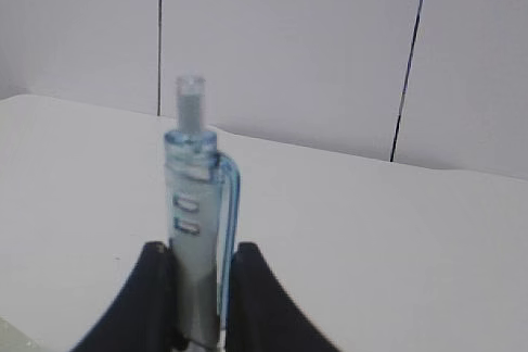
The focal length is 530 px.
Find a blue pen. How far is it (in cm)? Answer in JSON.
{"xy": [203, 179], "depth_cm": 10.5}
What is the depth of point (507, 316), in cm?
46.1
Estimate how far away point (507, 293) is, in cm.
49.5
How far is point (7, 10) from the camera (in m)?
1.052
